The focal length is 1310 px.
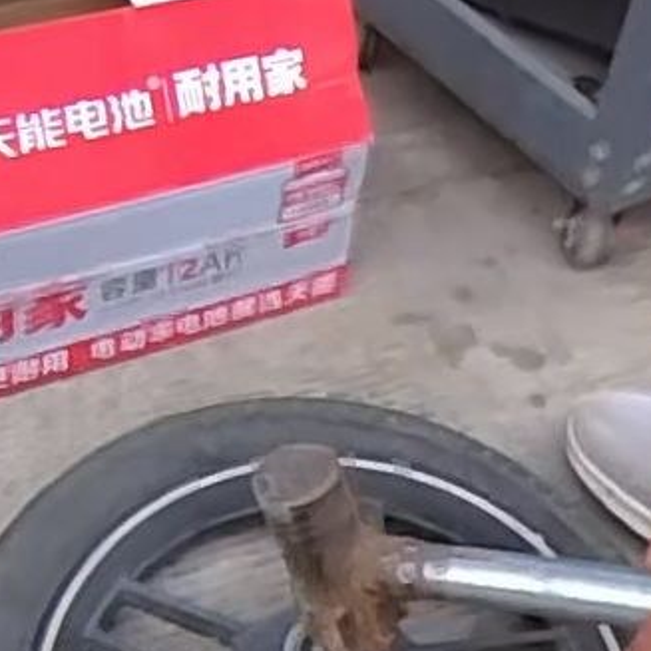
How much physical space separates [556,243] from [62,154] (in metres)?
0.398

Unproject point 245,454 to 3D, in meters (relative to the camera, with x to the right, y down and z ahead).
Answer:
(-0.043, 0.069, 0.708)

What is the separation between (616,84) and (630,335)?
182 millimetres

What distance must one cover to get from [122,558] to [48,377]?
6.44 inches

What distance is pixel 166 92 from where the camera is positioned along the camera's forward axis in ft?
2.346

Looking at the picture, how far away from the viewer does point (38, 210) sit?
69.5 centimetres

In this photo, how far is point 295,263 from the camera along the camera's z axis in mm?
833

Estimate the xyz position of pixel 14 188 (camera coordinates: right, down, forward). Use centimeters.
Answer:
(-16.6, -7.3, 68.6)

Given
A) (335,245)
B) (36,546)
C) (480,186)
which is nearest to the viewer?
(36,546)

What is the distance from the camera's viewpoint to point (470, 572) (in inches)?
20.68

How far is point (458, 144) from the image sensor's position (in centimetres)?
101.0

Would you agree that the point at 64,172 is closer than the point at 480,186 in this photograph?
Yes

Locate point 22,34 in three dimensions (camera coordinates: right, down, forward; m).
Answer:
(-0.159, -0.153, 0.669)

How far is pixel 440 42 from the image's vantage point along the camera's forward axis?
0.929 metres

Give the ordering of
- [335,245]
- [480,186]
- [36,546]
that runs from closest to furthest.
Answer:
1. [36,546]
2. [335,245]
3. [480,186]

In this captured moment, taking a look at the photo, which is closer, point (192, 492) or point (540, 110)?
point (192, 492)

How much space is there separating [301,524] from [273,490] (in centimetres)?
1.7

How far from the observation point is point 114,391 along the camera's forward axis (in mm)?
798

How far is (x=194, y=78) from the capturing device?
723mm

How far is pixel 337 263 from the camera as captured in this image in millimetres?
862

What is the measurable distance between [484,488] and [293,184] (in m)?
0.209

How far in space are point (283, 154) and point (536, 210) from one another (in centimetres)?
28.1

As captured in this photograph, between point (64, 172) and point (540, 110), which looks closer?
point (64, 172)
